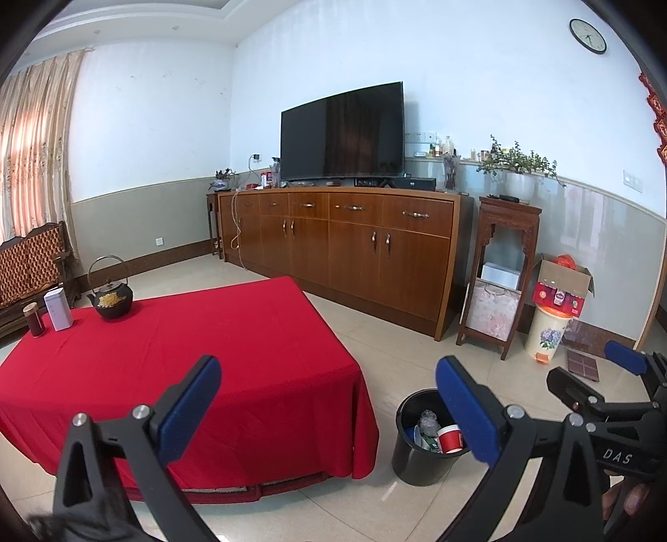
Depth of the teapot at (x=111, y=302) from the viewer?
From the lens, the teapot at (x=111, y=302) is about 56.4 centimeters away.
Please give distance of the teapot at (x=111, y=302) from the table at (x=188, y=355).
The real-world distance between the teapot at (x=111, y=302) and the table at (x=188, y=355) is approximately 37.6 centimeters.
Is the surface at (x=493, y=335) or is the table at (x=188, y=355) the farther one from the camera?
Of the surface at (x=493, y=335) and the table at (x=188, y=355), the more remote from the camera is the surface at (x=493, y=335).
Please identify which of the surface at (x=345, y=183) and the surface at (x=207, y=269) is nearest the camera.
Of the surface at (x=345, y=183) and the surface at (x=207, y=269), the lower depth value goes to the surface at (x=345, y=183).
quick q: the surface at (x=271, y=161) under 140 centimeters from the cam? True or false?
false
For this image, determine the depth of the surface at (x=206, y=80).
In this image, the depth of the surface at (x=206, y=80) is roughly 218.3 centimeters.
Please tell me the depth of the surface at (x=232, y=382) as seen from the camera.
Seen from the camera, the surface at (x=232, y=382) lies at a depth of 40.7 centimeters.
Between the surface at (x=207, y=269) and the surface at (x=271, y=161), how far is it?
The straight-line distance between the surface at (x=271, y=161) and the surface at (x=207, y=269) is 129.0 centimeters.
